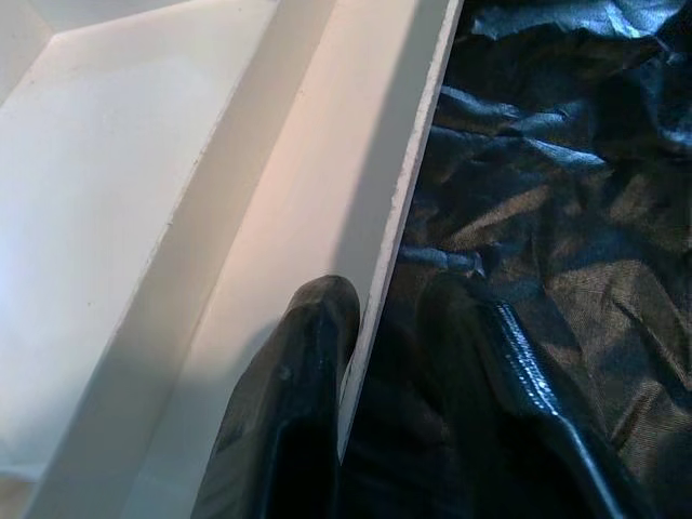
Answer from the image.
[request] Where along the depth axis is the point at column 14, row 53, counting from the camera in mm? A rough figure will do.
[reply] 236 mm.
[request] Estimate depth: the point at column 668, row 297. (Unit: mm) A rough figure will do.
[reply] 109 mm.
[request] please estimate depth for the point at column 152, row 333
(Unit: mm) A rough figure will do.
[reply] 121 mm.
[request] Give me the depth of the point at column 675, row 277. (Unit: mm) A rough figure will do.
[reply] 111 mm.
[request] The point at column 270, row 306 — depth in mm? A rough figure will do.
[reply] 136 mm.
[request] Say the depth of the point at column 654, row 321. (Unit: mm) A rough figure will do.
[reply] 107 mm.
[request] Is the point at column 639, row 71 less than 200 mm out from the lens?
[reply] Yes.
